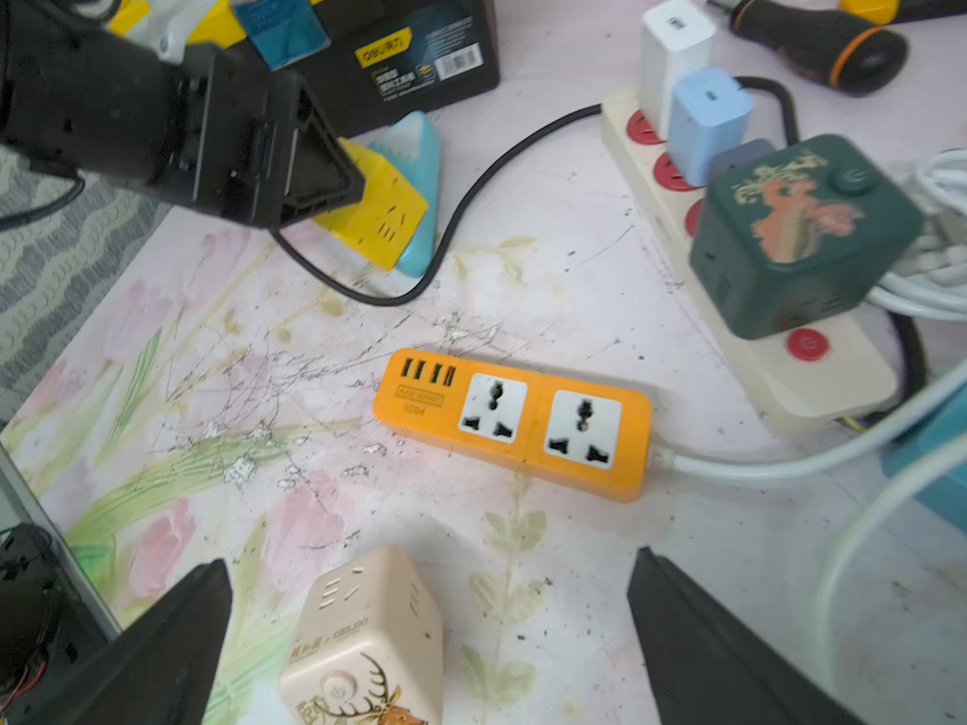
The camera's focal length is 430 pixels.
Q1. Nudge the orange power strip at pixel (513,422) a little rightward in the picture: are the dark green cube at pixel (807,228) and the orange power strip at pixel (513,422) then closer together or further apart? Answer in JSON.
A1. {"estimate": "closer together"}

Q2. Which side of the blue charger at pixel (708,122), left or right in the camera view, faces away from the orange power strip at pixel (513,422)? Answer in JSON.
A2. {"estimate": "right"}

Q3. Which arrow key, right or left, moves a cursor on this image from the cream deer cube at pixel (367,639) toward the cream strip at pixel (779,373)? Answer in JSON.
A3. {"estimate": "right"}

Q4. If I put my fingers on the right side of the cream deer cube at pixel (367,639), from the camera's view, are they between the cream deer cube at pixel (367,639) and the dark green cube at pixel (807,228)? Answer in JSON.
A4. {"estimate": "yes"}

